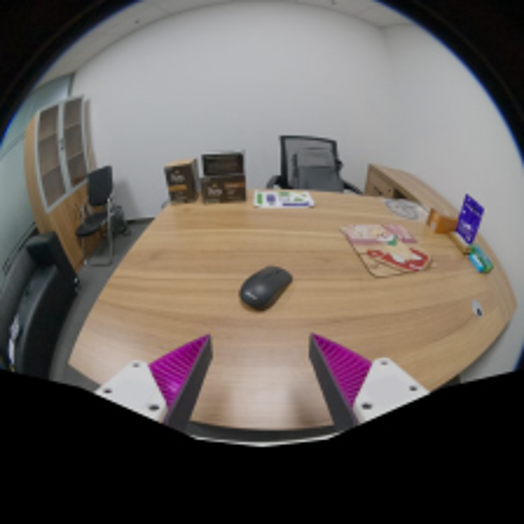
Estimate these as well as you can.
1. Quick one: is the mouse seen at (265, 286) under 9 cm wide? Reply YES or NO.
YES
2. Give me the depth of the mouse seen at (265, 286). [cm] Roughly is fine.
About 34 cm.
